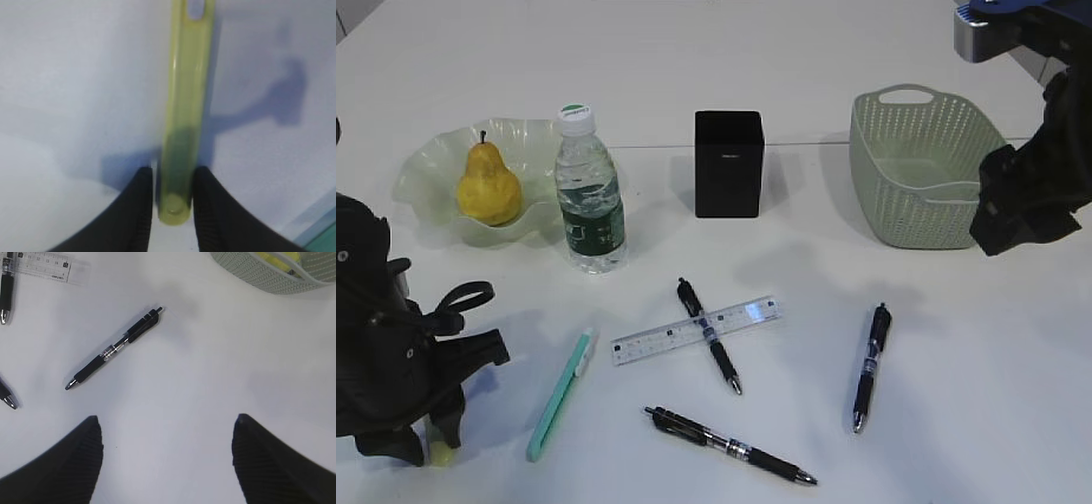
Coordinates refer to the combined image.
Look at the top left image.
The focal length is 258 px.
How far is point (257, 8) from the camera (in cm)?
9.5
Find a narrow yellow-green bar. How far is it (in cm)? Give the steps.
Pixel: (184, 105)
Edge pixels: (167, 110), (202, 113)
Apparent span = sqrt((202 - 167)**2 + (113 - 110)**2) = 35 px
Real span ~ 1.4 cm
Depth = focal length * real span / apparent span = 258 * 1.4 / 35 = 10.3 cm
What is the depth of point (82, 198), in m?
0.118
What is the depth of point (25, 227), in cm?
12.2
